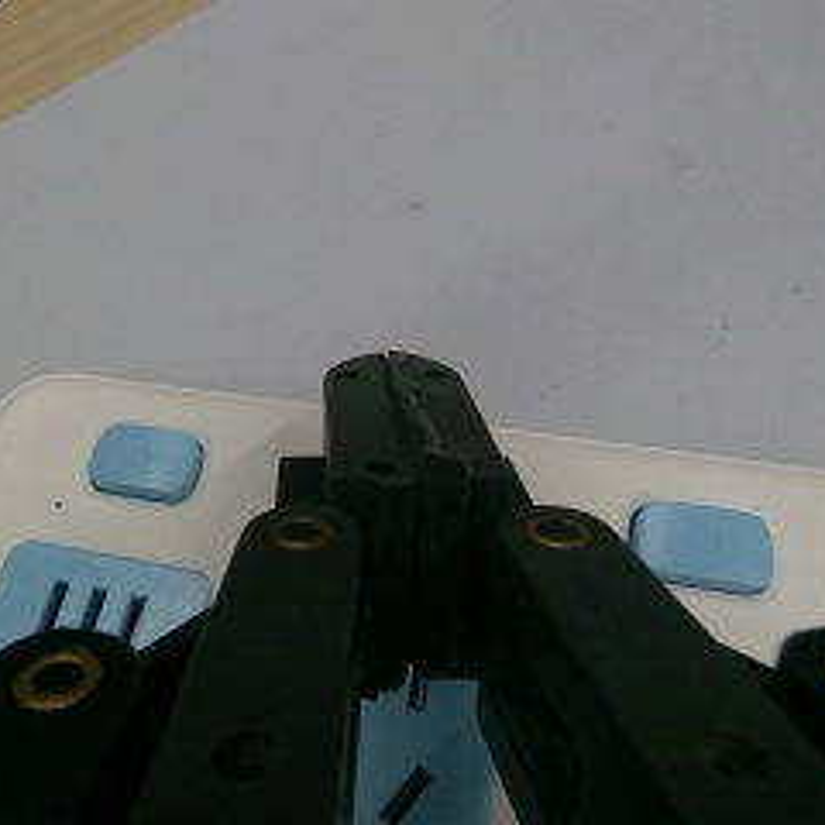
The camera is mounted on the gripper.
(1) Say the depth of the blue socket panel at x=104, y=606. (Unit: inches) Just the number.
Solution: 4.3
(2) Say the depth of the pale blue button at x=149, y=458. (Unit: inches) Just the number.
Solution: 4.7
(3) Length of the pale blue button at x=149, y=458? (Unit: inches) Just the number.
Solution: 0.7
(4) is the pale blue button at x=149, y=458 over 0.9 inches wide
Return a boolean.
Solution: False
